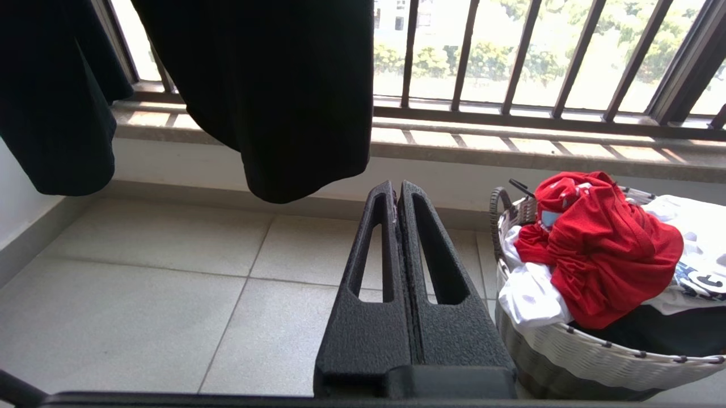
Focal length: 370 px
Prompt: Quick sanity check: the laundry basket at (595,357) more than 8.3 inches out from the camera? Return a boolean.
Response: True

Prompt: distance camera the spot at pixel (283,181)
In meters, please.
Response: 0.371

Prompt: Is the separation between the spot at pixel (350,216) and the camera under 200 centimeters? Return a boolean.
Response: True

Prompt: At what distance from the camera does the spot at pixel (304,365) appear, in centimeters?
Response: 76.0

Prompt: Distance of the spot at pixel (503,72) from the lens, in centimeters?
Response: 88.6

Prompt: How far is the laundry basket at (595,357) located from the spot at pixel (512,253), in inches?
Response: 6.8

